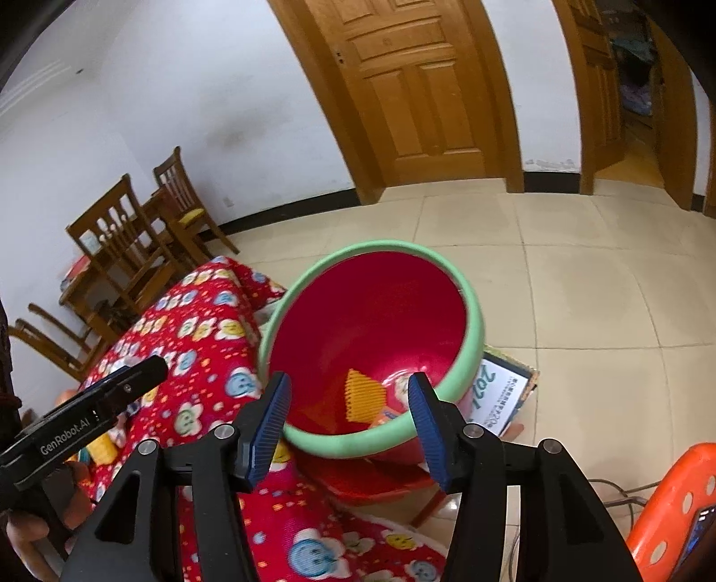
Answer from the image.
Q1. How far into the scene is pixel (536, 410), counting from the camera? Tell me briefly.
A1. Measured from the camera, pixel (536, 410) is 1.8 ft away.

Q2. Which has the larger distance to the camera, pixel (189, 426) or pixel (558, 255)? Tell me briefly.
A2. Checking pixel (189, 426) against pixel (558, 255), the farther from the camera turns out to be pixel (558, 255).

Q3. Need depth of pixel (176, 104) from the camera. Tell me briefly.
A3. Pixel (176, 104) has a depth from the camera of 4.4 ft.

